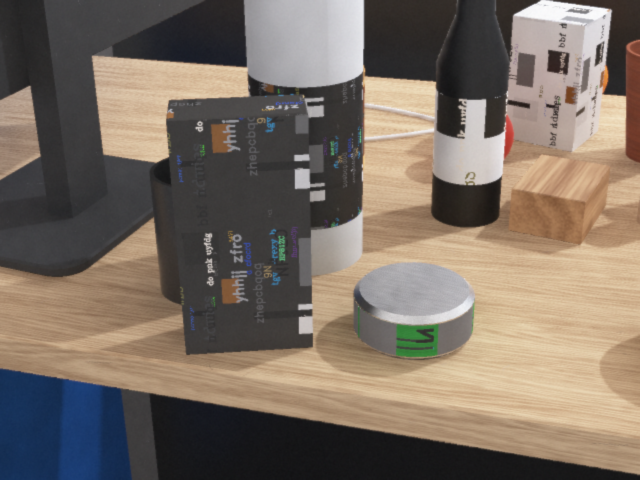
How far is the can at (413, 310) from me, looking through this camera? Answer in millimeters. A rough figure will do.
The can at (413, 310) sits about 701 mm away.
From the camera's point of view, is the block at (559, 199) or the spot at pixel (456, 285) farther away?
It's the block at (559, 199).
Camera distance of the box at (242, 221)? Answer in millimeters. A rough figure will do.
About 678 mm.
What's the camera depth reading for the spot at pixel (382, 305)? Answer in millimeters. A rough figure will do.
It's 708 mm away.
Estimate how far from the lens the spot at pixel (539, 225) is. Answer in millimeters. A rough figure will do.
That's 870 mm.
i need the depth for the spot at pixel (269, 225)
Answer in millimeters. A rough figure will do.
I'd say 681 mm.
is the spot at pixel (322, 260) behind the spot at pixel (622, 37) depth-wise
no
